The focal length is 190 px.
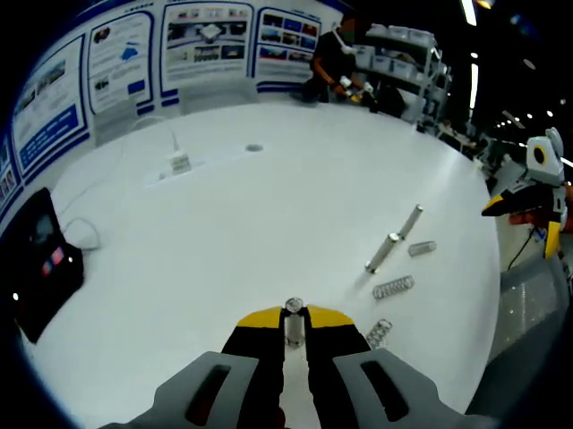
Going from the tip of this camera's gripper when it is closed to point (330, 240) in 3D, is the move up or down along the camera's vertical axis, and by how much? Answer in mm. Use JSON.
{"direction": "up", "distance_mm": 32}

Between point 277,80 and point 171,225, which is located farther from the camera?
point 277,80

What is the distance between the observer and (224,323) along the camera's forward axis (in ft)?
0.470

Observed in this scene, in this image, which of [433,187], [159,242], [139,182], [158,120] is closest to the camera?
[159,242]

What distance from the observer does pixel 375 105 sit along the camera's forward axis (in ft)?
3.950

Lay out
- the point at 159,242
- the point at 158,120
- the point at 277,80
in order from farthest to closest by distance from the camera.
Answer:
the point at 277,80 > the point at 158,120 > the point at 159,242

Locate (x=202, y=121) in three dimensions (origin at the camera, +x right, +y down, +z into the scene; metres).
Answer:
(-0.324, -0.365, 0.588)

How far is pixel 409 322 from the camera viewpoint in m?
0.150

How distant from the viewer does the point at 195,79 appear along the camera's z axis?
52.14 inches

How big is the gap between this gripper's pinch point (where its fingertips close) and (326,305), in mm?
65

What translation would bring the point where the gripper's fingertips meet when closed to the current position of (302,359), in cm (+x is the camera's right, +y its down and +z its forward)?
(0.7, 5.9, 1.1)

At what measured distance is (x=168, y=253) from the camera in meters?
0.187

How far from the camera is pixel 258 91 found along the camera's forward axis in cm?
183.8

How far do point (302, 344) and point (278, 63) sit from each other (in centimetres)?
250.8

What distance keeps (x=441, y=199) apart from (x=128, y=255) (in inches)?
23.74

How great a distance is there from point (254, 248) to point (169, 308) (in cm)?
11.5

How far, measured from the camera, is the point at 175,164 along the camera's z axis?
11.22 inches

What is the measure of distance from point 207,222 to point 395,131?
3.205 feet

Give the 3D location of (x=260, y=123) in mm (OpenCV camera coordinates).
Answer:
(-94, -314, 566)

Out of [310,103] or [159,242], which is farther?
[310,103]

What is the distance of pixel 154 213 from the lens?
230mm

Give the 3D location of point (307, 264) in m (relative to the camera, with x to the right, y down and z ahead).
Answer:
(0.019, 0.049, 0.200)

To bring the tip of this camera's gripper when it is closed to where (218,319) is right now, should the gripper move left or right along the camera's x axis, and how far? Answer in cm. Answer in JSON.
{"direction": "left", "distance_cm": 6.8}

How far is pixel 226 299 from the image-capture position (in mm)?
161

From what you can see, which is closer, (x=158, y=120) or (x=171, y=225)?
(x=171, y=225)

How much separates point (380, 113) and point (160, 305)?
5.543ft

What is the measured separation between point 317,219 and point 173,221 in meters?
0.198
